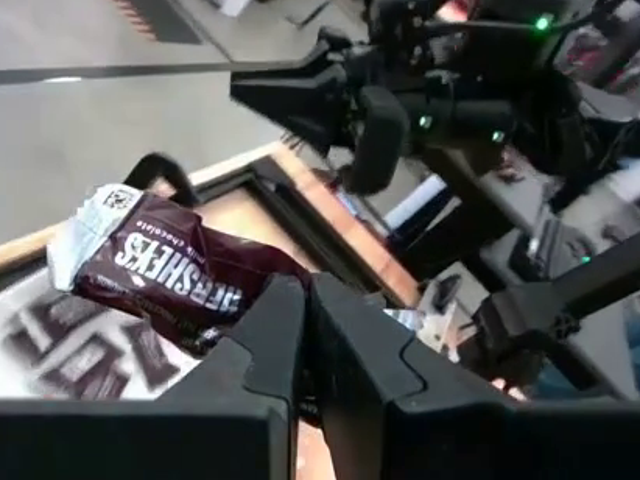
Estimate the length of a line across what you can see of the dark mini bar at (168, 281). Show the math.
Actual size ≈ 2.6 cm
Endpoints: (149, 322), (200, 217)
Size in the image = sqrt((200 - 149)^2 + (322 - 217)^2) = 117 px
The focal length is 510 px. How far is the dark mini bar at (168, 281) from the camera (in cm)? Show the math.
Distance = focal length * actual size / size in the image = 510 * 2.6 / 117 = 11.3 cm
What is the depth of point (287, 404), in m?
0.057
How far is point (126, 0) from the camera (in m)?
2.875
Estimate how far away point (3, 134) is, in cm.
165.8
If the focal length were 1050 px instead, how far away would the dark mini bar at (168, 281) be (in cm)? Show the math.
Distance = focal length * actual size / size in the image = 1050 * 2.6 / 117 = 23.3 cm
